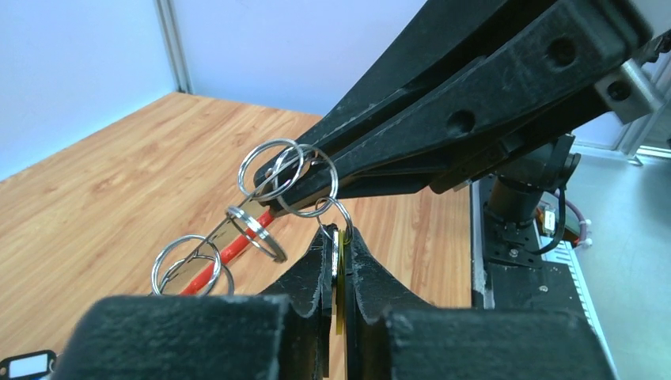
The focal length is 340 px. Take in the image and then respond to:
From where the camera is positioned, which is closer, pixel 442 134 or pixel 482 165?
pixel 442 134

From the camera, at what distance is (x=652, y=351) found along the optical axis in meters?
0.342

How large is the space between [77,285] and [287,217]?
254 millimetres

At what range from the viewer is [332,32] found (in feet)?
2.348

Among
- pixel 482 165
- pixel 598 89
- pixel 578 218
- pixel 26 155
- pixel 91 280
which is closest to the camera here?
pixel 598 89

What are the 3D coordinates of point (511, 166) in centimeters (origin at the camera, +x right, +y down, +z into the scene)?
(20.8, -3.3, 41.7)

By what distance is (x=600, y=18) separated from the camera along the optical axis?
89 mm

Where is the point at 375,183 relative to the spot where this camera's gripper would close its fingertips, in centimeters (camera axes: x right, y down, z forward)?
(1.7, -2.2, 1.0)

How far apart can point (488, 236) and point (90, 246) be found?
0.517 m

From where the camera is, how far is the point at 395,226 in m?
0.482

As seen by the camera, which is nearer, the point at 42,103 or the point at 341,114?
the point at 341,114

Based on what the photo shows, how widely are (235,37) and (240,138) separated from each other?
0.281 meters

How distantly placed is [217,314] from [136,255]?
0.460m

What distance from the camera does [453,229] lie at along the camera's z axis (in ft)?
1.578

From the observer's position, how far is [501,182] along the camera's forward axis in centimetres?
45.8

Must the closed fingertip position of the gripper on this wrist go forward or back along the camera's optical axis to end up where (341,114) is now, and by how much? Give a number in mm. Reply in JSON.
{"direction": "back", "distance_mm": 24}

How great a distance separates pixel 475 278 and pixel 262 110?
1.888ft

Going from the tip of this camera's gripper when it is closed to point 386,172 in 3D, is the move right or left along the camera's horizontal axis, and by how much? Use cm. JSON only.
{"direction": "right", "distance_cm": 2.0}

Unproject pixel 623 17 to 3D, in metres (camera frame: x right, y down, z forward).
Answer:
(0.075, -0.047, 0.090)

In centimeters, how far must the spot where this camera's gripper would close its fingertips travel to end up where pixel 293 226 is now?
33.0

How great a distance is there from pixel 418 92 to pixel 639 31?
0.199ft

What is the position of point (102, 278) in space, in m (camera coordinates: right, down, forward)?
(-0.276, 0.098, 0.390)

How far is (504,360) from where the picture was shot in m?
0.032

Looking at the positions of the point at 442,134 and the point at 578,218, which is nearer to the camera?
the point at 442,134

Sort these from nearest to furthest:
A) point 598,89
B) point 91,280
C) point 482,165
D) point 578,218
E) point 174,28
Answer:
point 598,89, point 482,165, point 91,280, point 578,218, point 174,28

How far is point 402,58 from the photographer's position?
11.8 cm

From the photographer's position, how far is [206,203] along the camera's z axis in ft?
1.654
